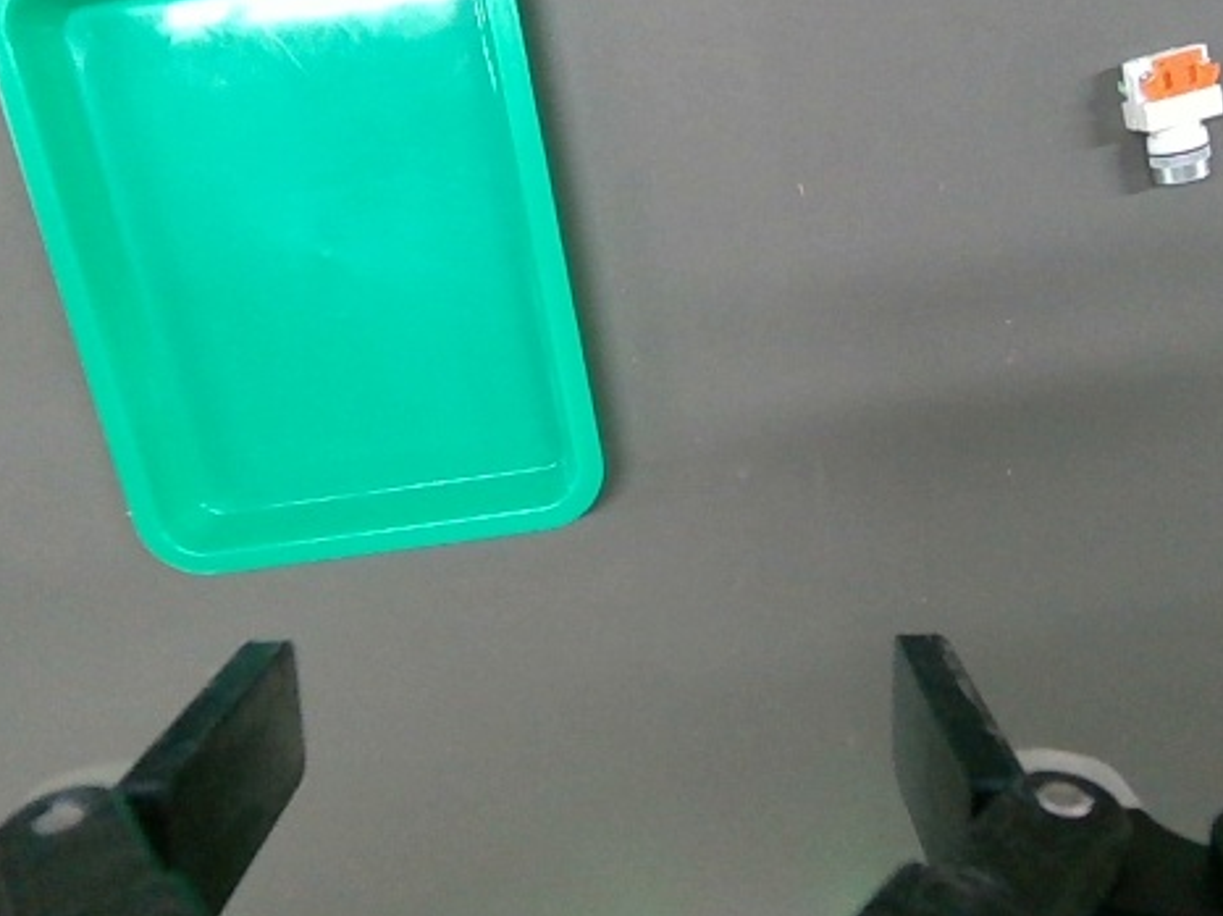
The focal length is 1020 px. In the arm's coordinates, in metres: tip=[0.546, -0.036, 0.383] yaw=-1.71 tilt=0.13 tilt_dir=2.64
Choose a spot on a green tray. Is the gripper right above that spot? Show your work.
Green tray: pixel (290, 232)
Where the gripper would land: (679, 282)
Gap right in the picture ≈ -0.207 m
Gap up in the picture ≈ 0.032 m
Picture right, in the arm's axes = (cos(yaw), sin(yaw)) = (cos(-1.71), sin(-1.71)) = (-0.139, -0.990)
Picture up, in the arm's axes = (-sin(yaw), cos(yaw)) = (0.990, -0.139)
Move = gap right × picture right + gap up × picture up = -0.207 × (-0.139, -0.990) + 0.032 × (0.990, -0.139) = (0.060, 0.200) m
Target = tip + move = (0.546, -0.036) + (0.060, 0.200) = (0.606, 0.164) m
Distance to move = √(0.060² + 0.200²) = 0.209 m
Lined up (within 0.02 m)? 0.209 ≥ 0.02, so no
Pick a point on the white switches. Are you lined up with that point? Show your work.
White switches: pixel (1174, 116)
Where the gripper would land: (679, 282)
Gap right in the picture ≈ 0.241 m
Gap up in the picture ≈ 0.082 m
Picture right, in the arm's axes = (cos(yaw), sin(yaw)) = (cos(-1.71), sin(-1.71)) = (-0.139, -0.990)
Picture up, in the arm's axes = (-sin(yaw), cos(yaw)) = (0.990, -0.139)
Move = gap right × picture right + gap up × picture up = 0.241 × (-0.139, -0.990) + 0.082 × (0.990, -0.139) = (0.048, -0.250) m
Target = tip + move = (0.546, -0.036) + (0.048, -0.250) = (0.594, -0.286) m
Distance to move = √(0.048² + (-0.250)²) = 0.255 m
Lined up (within 0.02 m)? 0.255 ≥ 0.02, so no
